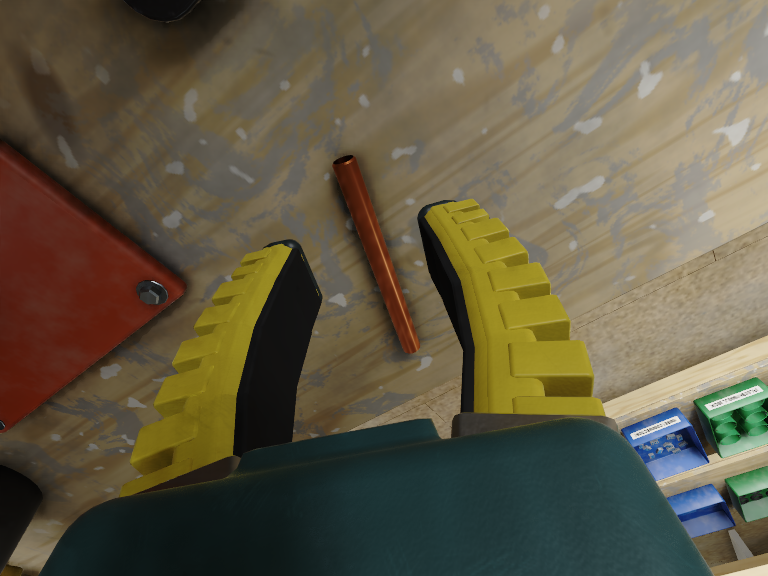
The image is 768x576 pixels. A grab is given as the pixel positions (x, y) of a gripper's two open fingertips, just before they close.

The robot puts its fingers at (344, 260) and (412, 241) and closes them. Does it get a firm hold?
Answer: Yes

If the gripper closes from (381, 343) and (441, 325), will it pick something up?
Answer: No

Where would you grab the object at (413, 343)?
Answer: [[358, 272], [408, 258]]

